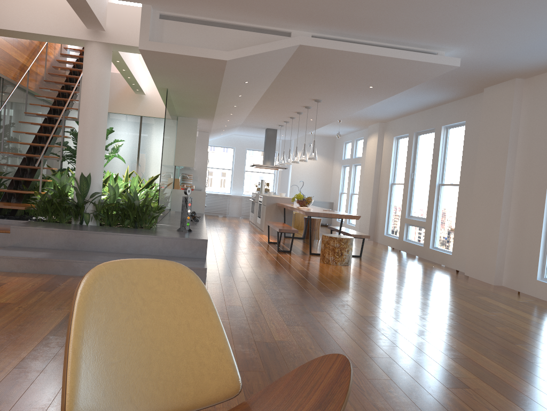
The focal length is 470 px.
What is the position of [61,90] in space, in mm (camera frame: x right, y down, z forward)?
(-3575, -1934, 7995)

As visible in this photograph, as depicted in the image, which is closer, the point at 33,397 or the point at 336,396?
the point at 336,396

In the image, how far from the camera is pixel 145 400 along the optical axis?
4.73ft

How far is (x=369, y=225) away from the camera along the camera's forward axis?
10884 mm

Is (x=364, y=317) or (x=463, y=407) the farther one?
(x=364, y=317)

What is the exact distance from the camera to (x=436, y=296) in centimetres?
515

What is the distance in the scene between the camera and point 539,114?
5.82m

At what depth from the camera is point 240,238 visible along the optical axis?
29.4 feet

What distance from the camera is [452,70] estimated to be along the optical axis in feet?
19.9

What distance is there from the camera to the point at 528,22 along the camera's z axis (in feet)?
14.0

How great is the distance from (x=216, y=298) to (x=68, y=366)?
2913mm

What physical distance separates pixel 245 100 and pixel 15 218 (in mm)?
3976

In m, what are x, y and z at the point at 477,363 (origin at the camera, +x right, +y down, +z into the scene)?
(1.34, 1.03, 3.10)

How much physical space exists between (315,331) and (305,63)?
3389 millimetres

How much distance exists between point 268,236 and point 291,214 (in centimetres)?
160

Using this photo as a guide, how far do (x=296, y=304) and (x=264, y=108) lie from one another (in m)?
5.70

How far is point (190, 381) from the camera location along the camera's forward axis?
5.01ft

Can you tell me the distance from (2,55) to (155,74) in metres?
2.56

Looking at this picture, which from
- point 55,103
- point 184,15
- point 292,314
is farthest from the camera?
point 55,103

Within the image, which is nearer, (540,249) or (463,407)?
(463,407)

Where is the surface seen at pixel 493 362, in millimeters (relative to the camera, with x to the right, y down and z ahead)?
(1467, 1040, 3154)

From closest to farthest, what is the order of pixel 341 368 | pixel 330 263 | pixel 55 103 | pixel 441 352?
pixel 341 368, pixel 441 352, pixel 330 263, pixel 55 103

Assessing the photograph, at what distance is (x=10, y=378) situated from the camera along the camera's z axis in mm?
2284
